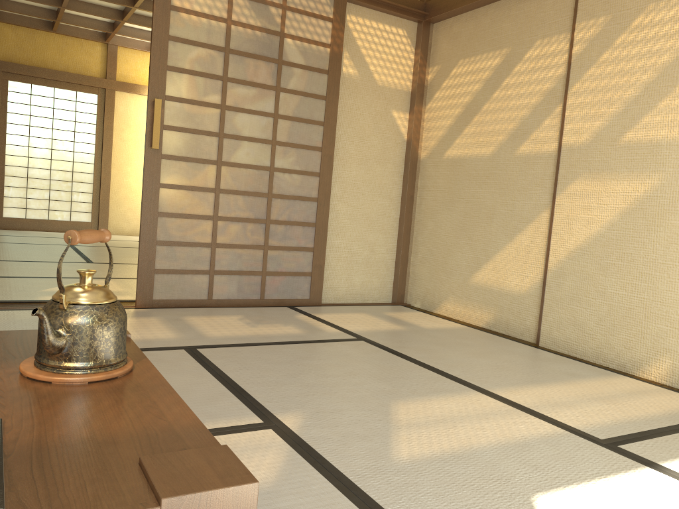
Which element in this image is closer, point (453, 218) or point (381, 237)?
point (453, 218)

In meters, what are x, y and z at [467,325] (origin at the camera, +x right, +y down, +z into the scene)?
(0.89, 0.49, 4.09)

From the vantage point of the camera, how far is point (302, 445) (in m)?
1.78

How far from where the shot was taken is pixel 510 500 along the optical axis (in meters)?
1.54

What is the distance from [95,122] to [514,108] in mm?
7137

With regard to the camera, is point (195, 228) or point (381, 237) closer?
point (195, 228)

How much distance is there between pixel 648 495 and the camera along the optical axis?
5.38 ft

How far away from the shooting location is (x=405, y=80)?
15.2 ft

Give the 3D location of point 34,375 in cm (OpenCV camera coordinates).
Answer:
(-59, 23, 114)

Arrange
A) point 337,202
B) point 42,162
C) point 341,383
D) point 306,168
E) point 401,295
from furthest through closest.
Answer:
point 42,162, point 401,295, point 337,202, point 306,168, point 341,383

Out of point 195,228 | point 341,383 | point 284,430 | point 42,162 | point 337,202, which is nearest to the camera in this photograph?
point 284,430

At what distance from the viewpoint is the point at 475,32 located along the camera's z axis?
13.8 feet

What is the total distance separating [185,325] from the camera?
129 inches

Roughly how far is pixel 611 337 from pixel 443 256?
1.48 m

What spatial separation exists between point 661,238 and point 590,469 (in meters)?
1.63

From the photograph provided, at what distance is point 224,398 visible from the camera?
7.01 feet

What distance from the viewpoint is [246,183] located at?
3953 mm

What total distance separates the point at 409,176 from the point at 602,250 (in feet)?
5.84

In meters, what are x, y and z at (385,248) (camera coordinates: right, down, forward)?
(0.37, -0.05, 4.71)

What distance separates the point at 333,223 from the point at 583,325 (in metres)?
1.92

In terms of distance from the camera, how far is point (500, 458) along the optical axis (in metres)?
1.81

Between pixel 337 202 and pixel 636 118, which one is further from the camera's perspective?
pixel 337 202

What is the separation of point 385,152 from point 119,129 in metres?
6.01
